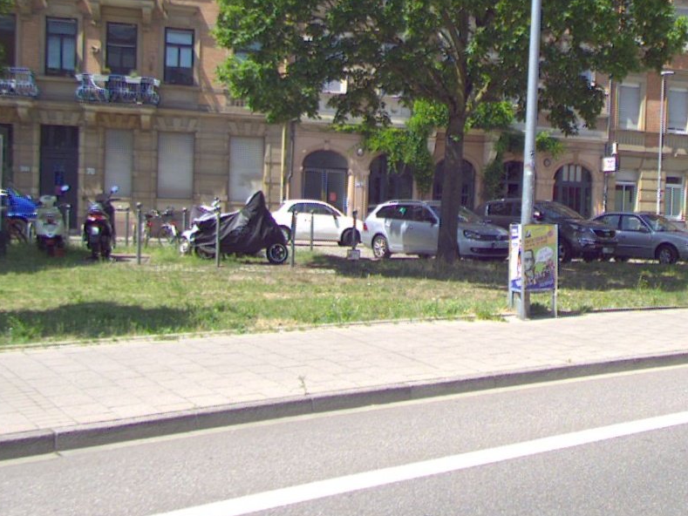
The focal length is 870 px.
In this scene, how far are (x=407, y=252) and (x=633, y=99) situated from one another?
18314mm

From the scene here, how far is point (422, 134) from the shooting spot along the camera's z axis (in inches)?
1273

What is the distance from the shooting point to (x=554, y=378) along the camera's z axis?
842cm

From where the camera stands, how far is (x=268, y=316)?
35.5 ft

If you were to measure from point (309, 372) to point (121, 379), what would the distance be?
1.60 m

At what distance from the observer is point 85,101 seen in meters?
29.6

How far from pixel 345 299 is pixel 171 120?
20.4 m

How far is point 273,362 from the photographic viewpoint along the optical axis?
8.17 metres

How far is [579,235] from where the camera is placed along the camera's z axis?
20373mm

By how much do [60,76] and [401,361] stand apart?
25.2m

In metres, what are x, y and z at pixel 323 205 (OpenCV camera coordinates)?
(-0.65, -1.76, 30.25)

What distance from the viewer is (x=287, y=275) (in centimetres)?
1535

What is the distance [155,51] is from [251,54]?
16856mm

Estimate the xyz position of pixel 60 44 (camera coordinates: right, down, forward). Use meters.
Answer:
(-9.70, -7.10, 30.53)

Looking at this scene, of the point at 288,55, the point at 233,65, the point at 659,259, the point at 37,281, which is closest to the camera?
the point at 37,281

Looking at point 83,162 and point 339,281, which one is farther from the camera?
point 83,162

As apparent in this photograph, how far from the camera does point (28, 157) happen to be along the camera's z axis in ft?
99.9

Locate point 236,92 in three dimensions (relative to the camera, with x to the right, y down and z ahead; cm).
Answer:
(-204, -304, 1675)

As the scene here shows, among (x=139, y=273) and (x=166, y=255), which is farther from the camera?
(x=166, y=255)

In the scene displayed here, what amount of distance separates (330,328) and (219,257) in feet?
22.3

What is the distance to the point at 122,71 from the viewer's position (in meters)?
35.7

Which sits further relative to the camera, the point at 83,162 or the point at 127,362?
the point at 83,162

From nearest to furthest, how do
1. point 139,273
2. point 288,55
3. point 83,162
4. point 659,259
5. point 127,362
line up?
point 127,362 < point 139,273 < point 288,55 < point 659,259 < point 83,162
